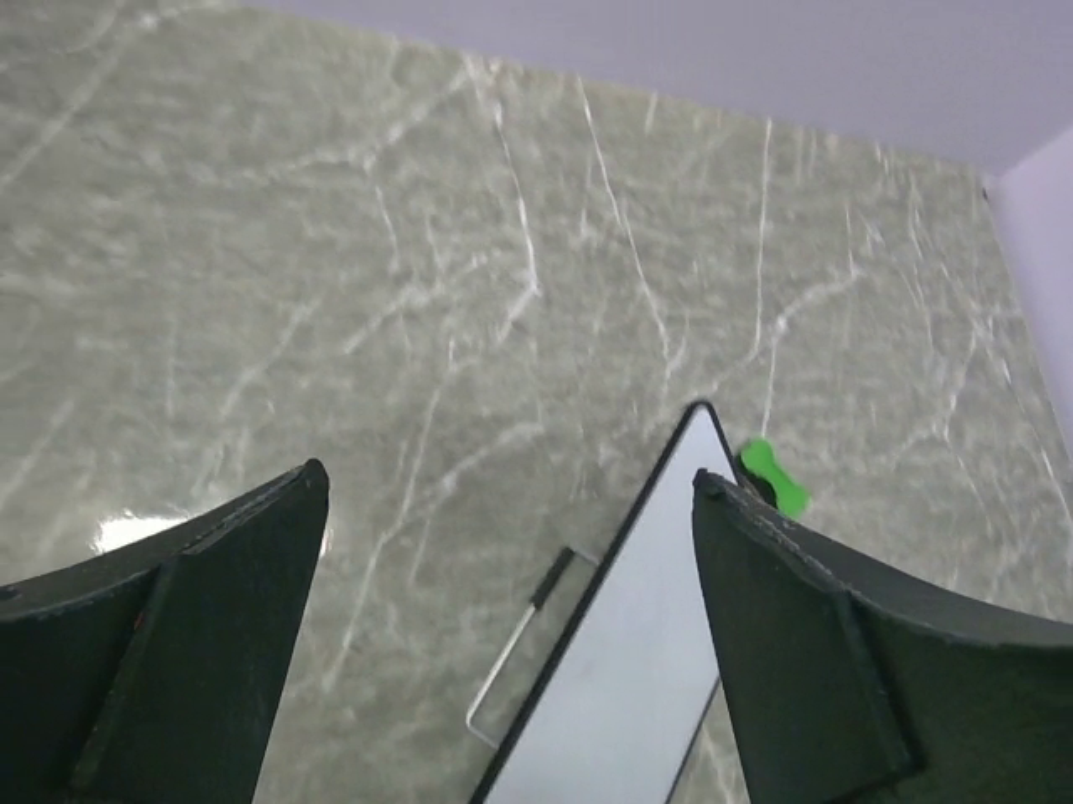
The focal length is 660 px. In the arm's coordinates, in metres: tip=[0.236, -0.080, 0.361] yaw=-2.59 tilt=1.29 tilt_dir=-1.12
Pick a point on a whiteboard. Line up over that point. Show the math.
Whiteboard: pixel (612, 724)
Spot straight below the gripper: (365, 610)
Gap right in the picture ≈ 0.143 m
Gap up in the picture ≈ -0.068 m
Picture right, in the arm's axes = (cos(yaw), sin(yaw)) = (cos(-2.59), sin(-2.59)) = (-0.852, -0.524)
Picture up, in the arm's axes = (-sin(yaw), cos(yaw)) = (0.524, -0.852)
Move = gap right · picture right + gap up · picture up = 0.143 · (-0.852, -0.524) + (-0.068) · (0.524, -0.852) = (-0.157, -0.017) m
Target = tip + move = (0.236, -0.080) + (-0.157, -0.017) = (0.079, -0.097) m
Distance to move = √((-0.157)² + (-0.017)²) = 0.158 m
Already lined up (within 0.02 m)? 0.158 ≥ 0.02, so no
